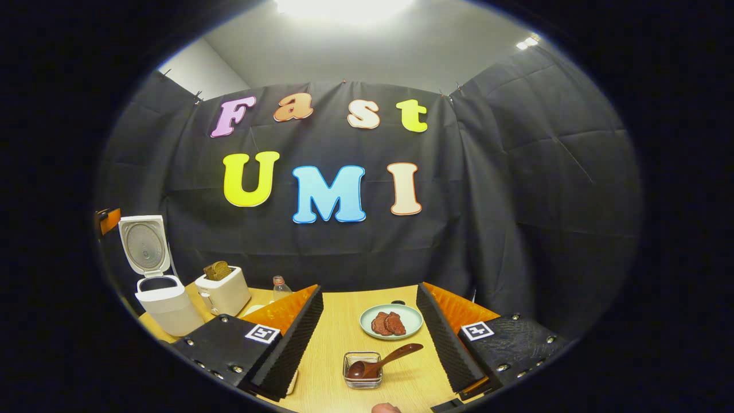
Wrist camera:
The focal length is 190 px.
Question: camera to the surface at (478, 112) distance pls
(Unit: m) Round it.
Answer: Maybe 0.80 metres.

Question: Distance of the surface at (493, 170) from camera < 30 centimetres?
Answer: Nope.

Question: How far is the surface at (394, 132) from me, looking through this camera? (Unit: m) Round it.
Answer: It's about 0.94 metres away.

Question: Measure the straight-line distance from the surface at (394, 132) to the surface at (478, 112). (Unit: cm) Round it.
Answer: Roughly 54 centimetres.

